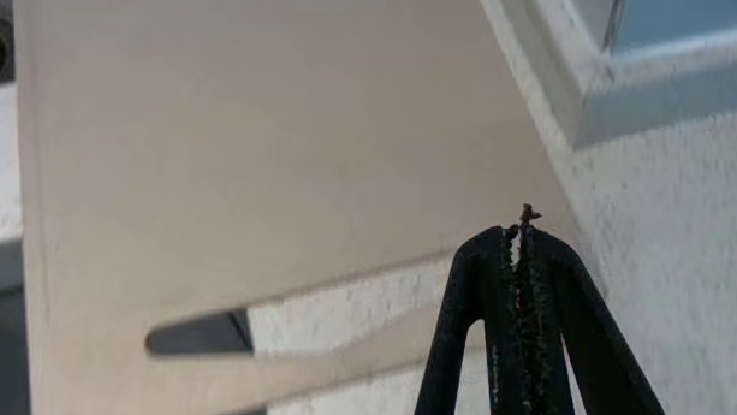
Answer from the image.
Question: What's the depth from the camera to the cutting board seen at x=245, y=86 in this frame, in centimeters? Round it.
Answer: The camera sees the cutting board seen at x=245, y=86 at a depth of 41 centimeters.

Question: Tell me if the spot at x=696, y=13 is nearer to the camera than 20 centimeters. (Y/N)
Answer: N

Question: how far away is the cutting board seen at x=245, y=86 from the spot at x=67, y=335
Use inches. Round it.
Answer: The vector from the spot at x=67, y=335 to the cutting board seen at x=245, y=86 has a length of 6 inches.

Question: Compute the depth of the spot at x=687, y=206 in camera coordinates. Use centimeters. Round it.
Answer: From the viewpoint of this photo, the spot at x=687, y=206 is 36 centimeters away.

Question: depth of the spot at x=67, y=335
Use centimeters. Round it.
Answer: The distance between the lens and the spot at x=67, y=335 is 34 centimeters.

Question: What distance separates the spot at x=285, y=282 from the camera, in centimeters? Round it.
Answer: The z-distance from the camera to the spot at x=285, y=282 is 35 centimeters.

